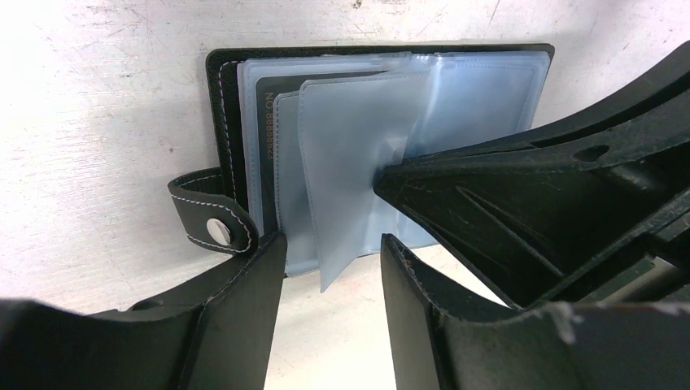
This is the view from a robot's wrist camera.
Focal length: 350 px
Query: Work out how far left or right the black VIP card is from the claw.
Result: That's 0.018 meters left.
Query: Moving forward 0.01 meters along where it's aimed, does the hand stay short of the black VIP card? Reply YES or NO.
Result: YES
